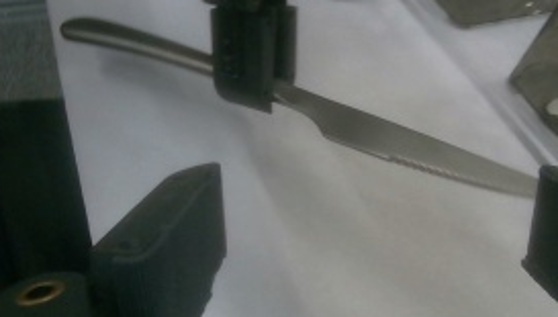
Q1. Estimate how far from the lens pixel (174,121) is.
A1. 22.3 cm

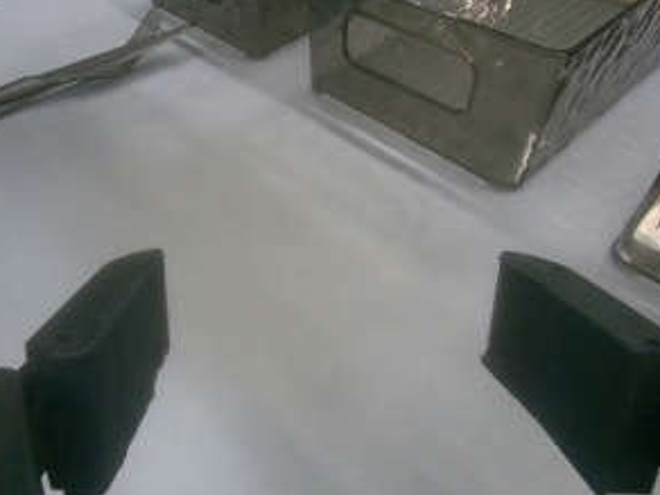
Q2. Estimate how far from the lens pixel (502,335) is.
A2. 10.3 cm

